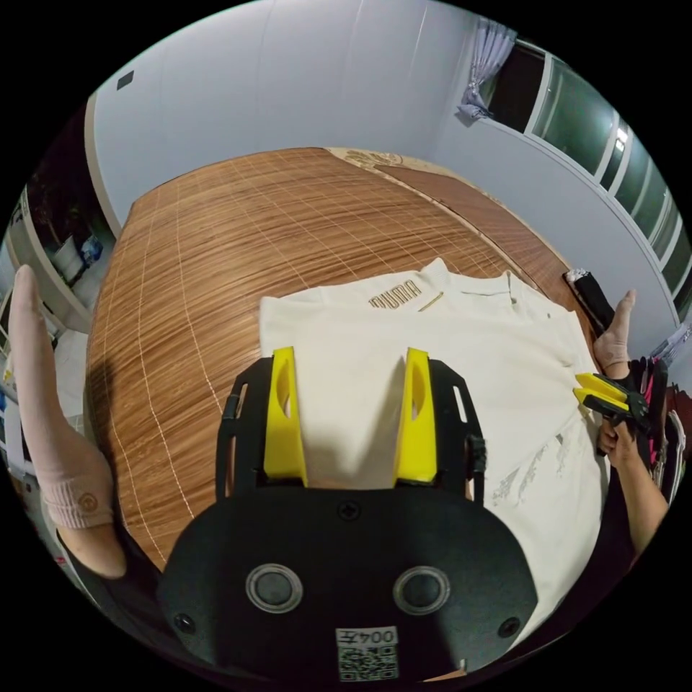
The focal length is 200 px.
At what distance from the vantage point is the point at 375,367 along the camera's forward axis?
20.2 cm

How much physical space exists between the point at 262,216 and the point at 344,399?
379mm

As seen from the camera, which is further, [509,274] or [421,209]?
[421,209]

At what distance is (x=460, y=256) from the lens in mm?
344

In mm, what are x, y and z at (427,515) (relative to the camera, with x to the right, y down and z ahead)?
(22, 45, 43)

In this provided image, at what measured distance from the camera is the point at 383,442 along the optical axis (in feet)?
0.56

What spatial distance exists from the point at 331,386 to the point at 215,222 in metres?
0.41

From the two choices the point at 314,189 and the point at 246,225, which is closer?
the point at 246,225

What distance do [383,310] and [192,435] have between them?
24.3 centimetres

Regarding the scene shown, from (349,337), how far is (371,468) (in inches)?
5.03

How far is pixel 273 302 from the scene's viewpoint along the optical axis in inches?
8.14

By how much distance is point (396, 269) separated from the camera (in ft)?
0.93

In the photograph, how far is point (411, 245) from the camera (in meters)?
0.33

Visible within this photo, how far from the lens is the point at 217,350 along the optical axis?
189mm

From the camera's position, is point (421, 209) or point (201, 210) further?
point (421, 209)

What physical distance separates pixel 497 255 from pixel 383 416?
0.50m

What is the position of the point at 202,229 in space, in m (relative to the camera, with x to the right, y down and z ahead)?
(-0.285, -0.240, 0.295)

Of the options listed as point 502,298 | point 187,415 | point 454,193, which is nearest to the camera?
point 187,415

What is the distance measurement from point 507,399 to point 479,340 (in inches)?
3.41

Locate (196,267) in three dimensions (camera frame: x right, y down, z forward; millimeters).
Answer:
(-229, -127, 241)

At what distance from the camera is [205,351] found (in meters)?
0.19

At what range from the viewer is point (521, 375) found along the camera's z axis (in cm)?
22.3

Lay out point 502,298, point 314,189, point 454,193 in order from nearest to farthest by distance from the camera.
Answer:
1. point 502,298
2. point 314,189
3. point 454,193
